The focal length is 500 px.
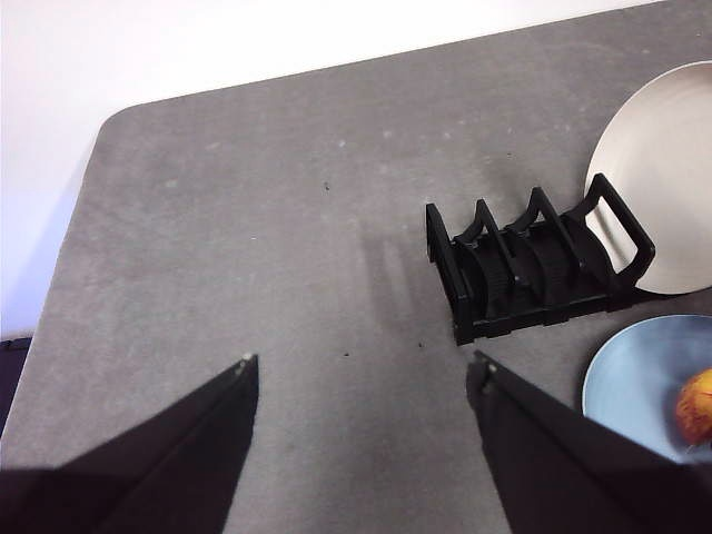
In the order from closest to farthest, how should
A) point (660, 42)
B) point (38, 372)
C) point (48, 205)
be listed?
point (38, 372) → point (660, 42) → point (48, 205)

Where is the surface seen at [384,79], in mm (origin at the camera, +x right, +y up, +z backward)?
(30, 289, -776)

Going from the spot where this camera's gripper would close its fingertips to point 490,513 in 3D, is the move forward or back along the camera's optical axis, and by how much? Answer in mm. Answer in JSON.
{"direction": "forward", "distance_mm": 260}

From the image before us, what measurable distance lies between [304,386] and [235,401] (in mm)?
379

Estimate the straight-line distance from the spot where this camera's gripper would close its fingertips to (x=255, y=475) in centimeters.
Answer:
35.0

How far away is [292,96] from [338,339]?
446mm

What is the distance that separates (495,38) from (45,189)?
2.674 feet

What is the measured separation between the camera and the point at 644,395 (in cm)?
42.5

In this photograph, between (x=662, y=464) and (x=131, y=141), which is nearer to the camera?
(x=662, y=464)

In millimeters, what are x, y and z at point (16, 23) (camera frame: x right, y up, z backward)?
(-491, 344, -708)

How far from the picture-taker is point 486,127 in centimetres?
67.3

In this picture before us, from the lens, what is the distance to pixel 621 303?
478 millimetres

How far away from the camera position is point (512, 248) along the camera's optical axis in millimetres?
529

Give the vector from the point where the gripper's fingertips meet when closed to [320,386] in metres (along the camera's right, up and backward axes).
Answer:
(-0.041, -0.085, -0.344)

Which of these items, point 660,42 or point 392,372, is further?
point 660,42

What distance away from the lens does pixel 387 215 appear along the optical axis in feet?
1.971

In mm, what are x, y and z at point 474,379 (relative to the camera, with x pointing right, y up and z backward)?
(28, -29, -131)

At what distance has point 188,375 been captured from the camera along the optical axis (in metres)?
0.503

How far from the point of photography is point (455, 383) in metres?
0.460

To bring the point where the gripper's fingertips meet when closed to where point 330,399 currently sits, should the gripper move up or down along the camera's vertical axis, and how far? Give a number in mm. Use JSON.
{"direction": "down", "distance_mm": 95}

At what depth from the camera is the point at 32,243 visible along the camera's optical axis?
973 mm

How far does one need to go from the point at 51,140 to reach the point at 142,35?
0.255m

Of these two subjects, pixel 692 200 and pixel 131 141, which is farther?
pixel 131 141

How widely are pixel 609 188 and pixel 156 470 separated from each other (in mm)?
493

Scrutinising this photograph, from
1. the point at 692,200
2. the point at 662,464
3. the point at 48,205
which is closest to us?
the point at 662,464

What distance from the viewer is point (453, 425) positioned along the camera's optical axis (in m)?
0.437

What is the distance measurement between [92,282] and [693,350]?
0.629 meters
